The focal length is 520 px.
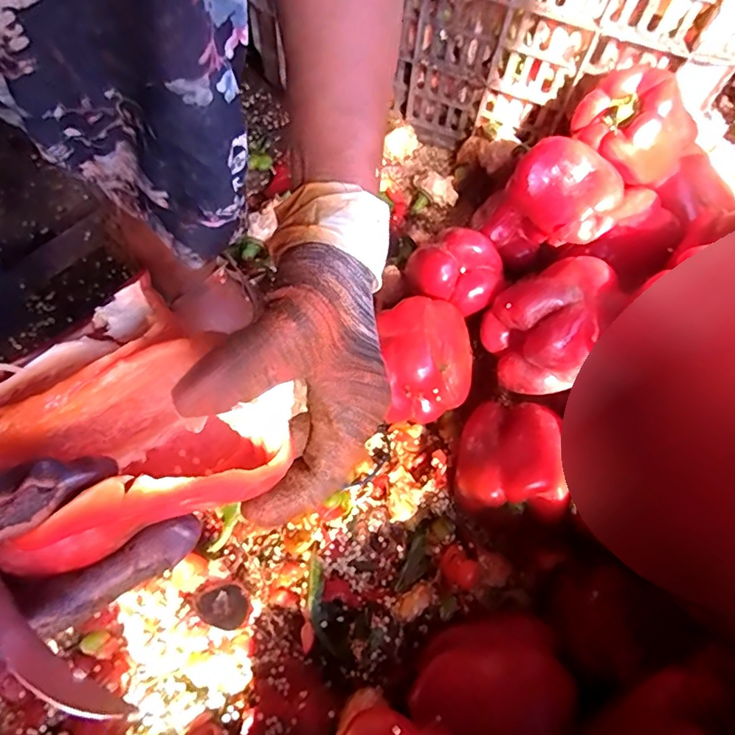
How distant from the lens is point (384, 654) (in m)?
0.360

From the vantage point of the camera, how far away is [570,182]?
0.456 meters

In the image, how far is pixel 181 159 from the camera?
20.9 cm

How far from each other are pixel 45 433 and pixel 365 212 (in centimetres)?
18.0

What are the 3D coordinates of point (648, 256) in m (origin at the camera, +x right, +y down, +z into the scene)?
(0.251, -0.099, 0.468)

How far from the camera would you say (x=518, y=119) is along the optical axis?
0.575m

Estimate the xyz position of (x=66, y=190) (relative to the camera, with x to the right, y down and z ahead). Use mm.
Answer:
(-331, -194, 570)

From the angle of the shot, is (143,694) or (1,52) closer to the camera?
(1,52)

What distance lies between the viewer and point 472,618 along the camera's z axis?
1.214 feet

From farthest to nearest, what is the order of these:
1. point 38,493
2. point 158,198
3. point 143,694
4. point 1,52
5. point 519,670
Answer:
1. point 143,694
2. point 519,670
3. point 158,198
4. point 38,493
5. point 1,52

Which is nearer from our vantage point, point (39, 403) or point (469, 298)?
point (39, 403)

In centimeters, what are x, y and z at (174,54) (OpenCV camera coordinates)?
(-5.9, -9.5, 15.8)

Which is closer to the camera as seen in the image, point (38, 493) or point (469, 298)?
point (38, 493)

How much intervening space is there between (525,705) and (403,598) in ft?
0.335

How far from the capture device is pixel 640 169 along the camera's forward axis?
18.49 inches

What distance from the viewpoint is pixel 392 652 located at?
36.5 centimetres

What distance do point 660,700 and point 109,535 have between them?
29.6 centimetres

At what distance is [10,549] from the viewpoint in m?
0.210

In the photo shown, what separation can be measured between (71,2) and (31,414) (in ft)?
0.529

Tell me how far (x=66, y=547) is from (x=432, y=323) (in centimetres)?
28.3

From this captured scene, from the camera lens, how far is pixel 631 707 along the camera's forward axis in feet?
0.958

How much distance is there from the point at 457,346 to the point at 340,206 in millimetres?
204

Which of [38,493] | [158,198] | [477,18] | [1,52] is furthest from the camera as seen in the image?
[477,18]
